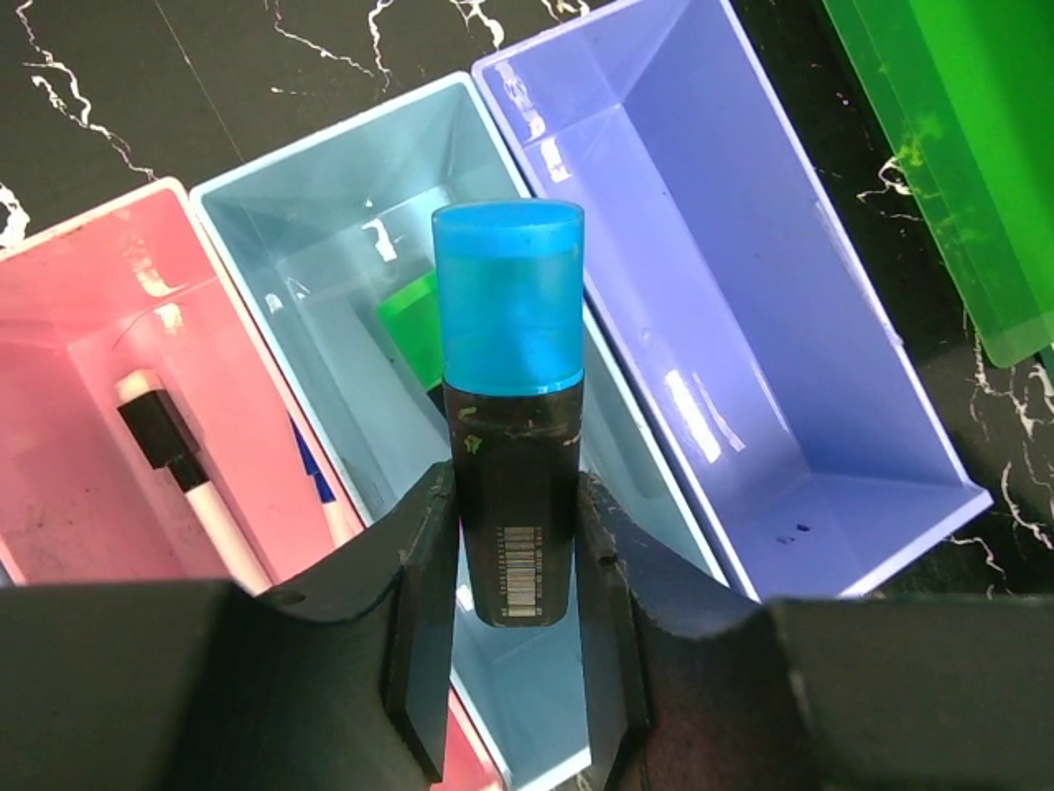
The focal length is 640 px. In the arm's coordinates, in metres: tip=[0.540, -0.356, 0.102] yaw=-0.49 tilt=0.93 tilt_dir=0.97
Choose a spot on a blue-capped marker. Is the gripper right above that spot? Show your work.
Blue-capped marker: pixel (506, 256)
Going straight down, the gripper lands at: (521, 484)
Error right in the image ≈ -0.010 m
Error up in the image ≈ 0.040 m
Image right, in the arm's axes = (cos(yaw), sin(yaw)) = (cos(-0.49), sin(-0.49)) = (0.882, -0.471)
Image up, in the arm's axes = (-sin(yaw), cos(yaw)) = (0.471, 0.882)
Move = error right * image right + error up * image up = -0.010 * (0.882, -0.471) + 0.040 * (0.471, 0.882) = (0.010, 0.040) m
Target = tip + move = (0.540, -0.356) + (0.010, 0.040) = (0.550, -0.316) m
Length of the move = sqrt(0.010^2 + 0.040^2) = 0.041 m
Lined up (within 0.02 m)? 0.041 >= 0.02, so no
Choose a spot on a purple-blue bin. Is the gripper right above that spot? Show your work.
Purple-blue bin: pixel (638, 114)
Going straight down, the gripper lands at: (521, 484)
Error right in the image ≈ 0.051 m
Error up in the image ≈ 0.128 m
Image right, in the arm's axes = (cos(yaw), sin(yaw)) = (cos(-0.49), sin(-0.49)) = (0.882, -0.471)
Image up, in the arm's axes = (-sin(yaw), cos(yaw)) = (0.471, 0.882)
Move = error right * image right + error up * image up = 0.051 * (0.882, -0.471) + 0.128 * (0.471, 0.882) = (0.105, 0.089) m
Target = tip + move = (0.540, -0.356) + (0.105, 0.089) = (0.645, -0.267) m
Length of the move = sqrt(0.105^2 + 0.089^2) = 0.138 m
Lined up (within 0.02 m)? 0.138 >= 0.02, so no
